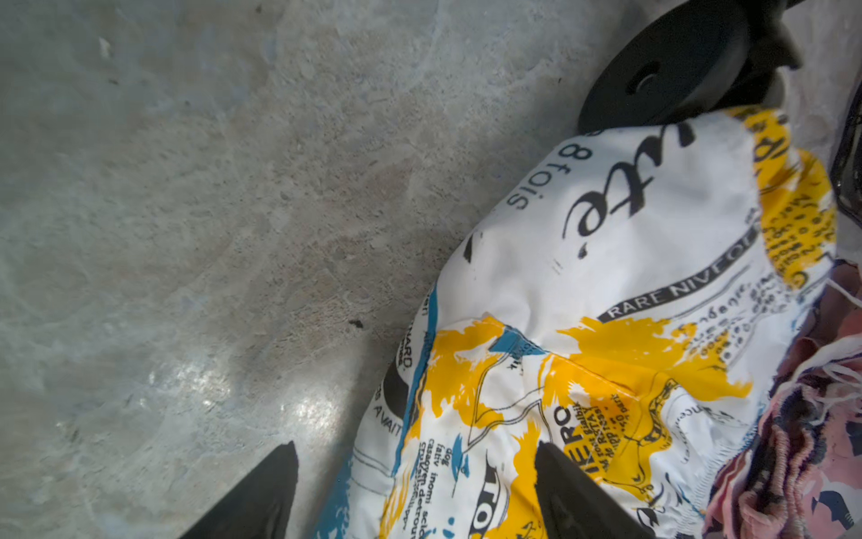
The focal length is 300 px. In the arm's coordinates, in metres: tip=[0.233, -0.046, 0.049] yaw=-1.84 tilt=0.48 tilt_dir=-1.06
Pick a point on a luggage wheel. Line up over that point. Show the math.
Luggage wheel: at (676, 60)
Where the gripper would land: (397, 424)
Offset right in the picture: about 0.104 m
Offset up in the picture: about 0.125 m
Picture right, in the arm's axes = (cos(yaw), sin(yaw)) = (cos(-1.84), sin(-1.84)) = (-0.266, -0.964)
Picture up, in the arm's axes = (-sin(yaw), cos(yaw)) = (0.964, -0.266)
Move = offset right * picture right + offset up * picture up = 0.104 * (-0.266, -0.964) + 0.125 * (0.964, -0.266) = (0.093, -0.134) m
New position = tip + move = (0.233, -0.046) + (0.093, -0.134) = (0.326, -0.180) m
Distance to move = sqrt(0.093^2 + (-0.134)^2) = 0.163 m
Already lined up (within 0.02 m)? 0.163 >= 0.02, so no
